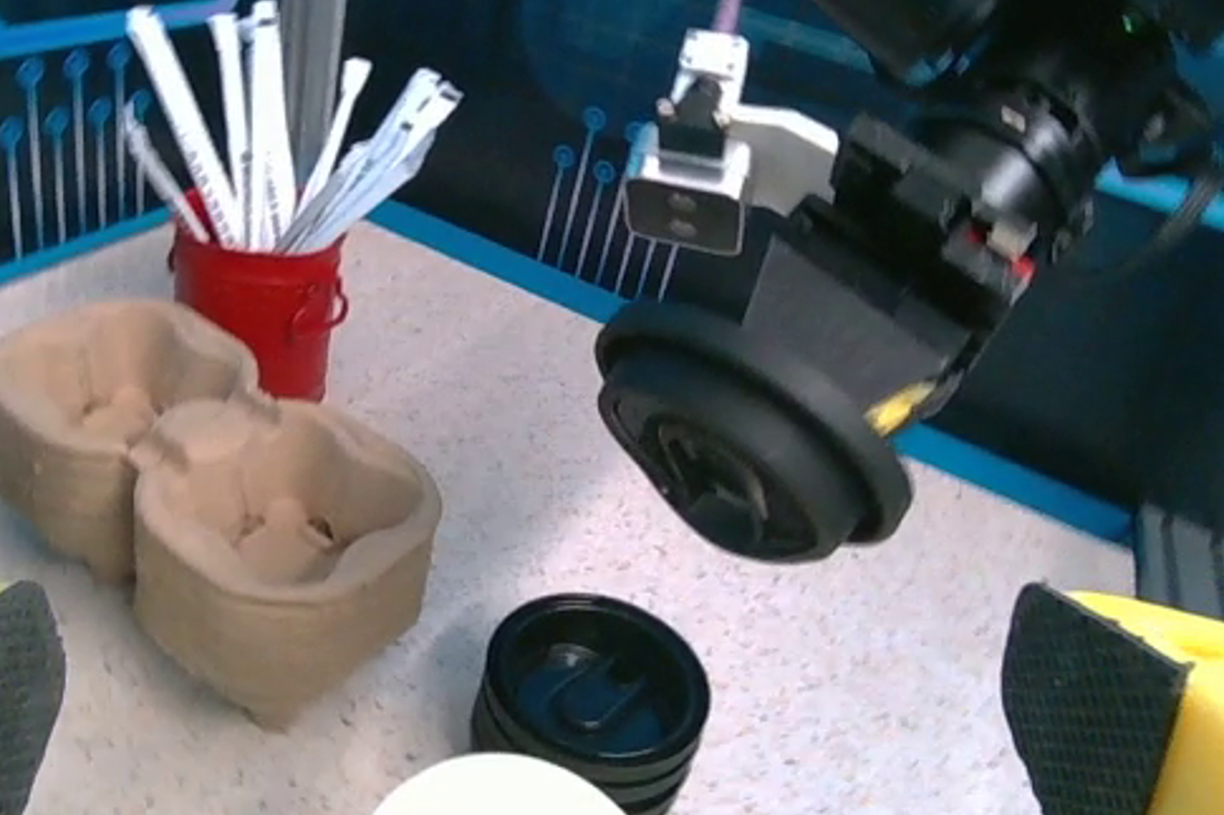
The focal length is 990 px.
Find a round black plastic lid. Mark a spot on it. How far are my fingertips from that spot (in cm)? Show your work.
Where the fingertips would meet: pixel (530, 642), depth ≈ 9.3 cm
Round black plastic lid: pixel (599, 685), depth ≈ 40.2 cm
Forward = object depth − fingertip depth = 40.2 − 9.3 = 30.9 cm
Right of the fingertips ≈ 3.3 cm
Down from the fingertips ≈ 13.2 cm
Distance = √(forward² + right² + down²) = √(30.9² + 3.3² + 13.2²) = 33.8 cm
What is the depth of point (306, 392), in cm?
57.8
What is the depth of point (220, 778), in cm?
38.0
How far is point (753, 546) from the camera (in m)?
0.26
